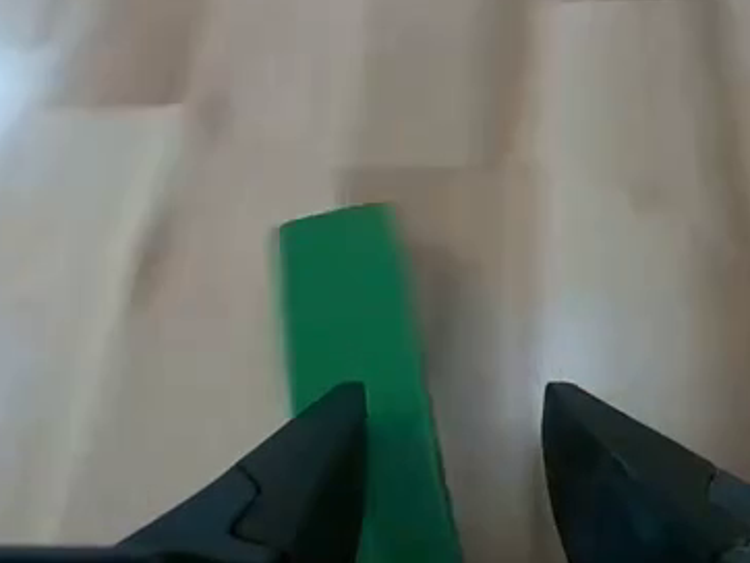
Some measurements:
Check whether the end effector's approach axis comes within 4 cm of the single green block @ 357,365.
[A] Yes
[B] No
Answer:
A
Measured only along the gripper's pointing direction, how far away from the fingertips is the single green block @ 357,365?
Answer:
0.9 cm
